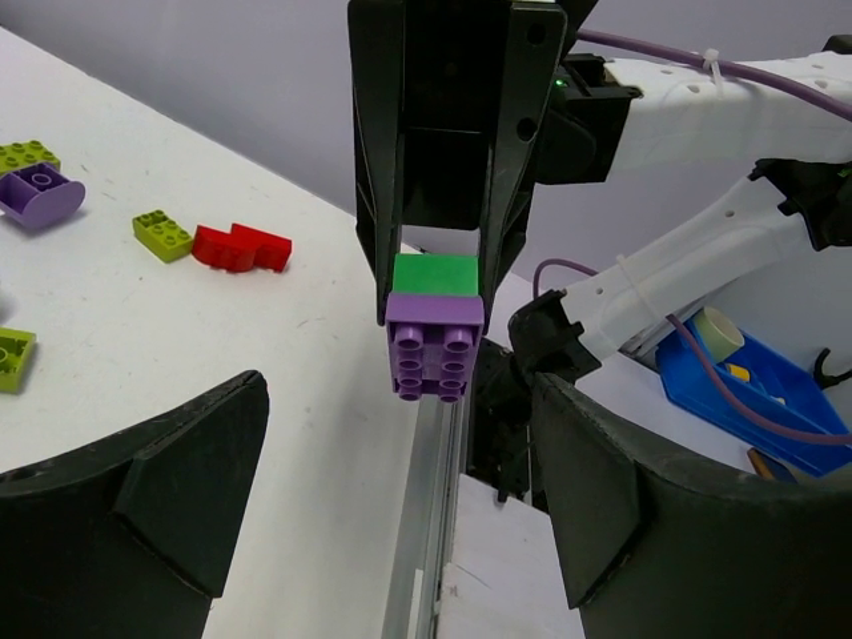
**If you read the photo like a line of English text, does the small purple plastic brick @ 36,196 come before or after the middle?**
before

**For someone looking through this camera's viewfinder, is the small purple plastic brick @ 36,196 on their right or left?**
left

